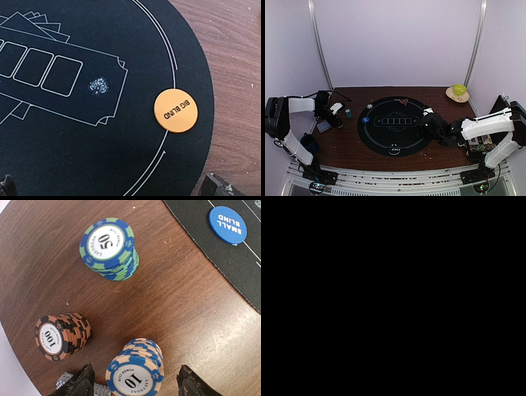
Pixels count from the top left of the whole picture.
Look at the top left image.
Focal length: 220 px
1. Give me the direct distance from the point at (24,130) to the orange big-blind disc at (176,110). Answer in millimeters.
About 154 mm.
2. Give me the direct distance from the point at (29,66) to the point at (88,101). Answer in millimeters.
About 80 mm.
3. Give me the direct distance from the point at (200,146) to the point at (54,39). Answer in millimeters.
About 205 mm.
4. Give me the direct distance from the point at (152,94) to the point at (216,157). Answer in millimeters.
About 98 mm.
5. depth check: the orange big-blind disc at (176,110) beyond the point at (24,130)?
Yes.
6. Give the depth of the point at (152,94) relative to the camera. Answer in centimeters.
About 23.4 cm.
